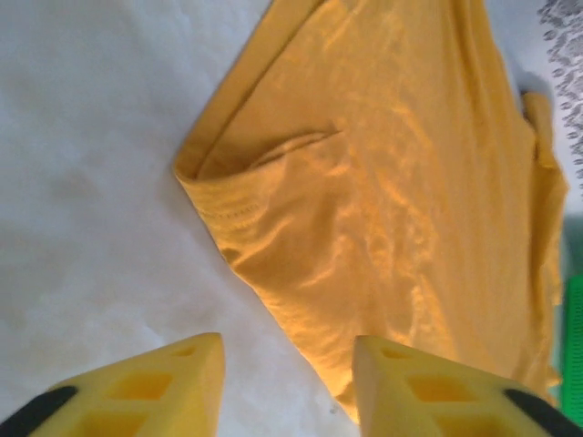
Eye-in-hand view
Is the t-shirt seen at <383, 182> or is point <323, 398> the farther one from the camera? t-shirt seen at <383, 182>
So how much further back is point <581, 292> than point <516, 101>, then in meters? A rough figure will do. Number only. 0.13
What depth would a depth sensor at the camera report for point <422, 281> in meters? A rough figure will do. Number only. 0.27
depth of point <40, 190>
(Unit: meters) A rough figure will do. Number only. 0.11
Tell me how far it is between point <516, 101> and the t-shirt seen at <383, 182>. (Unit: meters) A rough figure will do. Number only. 0.39
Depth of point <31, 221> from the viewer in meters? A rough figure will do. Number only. 0.11
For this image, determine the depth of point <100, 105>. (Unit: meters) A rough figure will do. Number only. 0.13
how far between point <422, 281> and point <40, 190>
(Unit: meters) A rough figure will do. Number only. 0.25
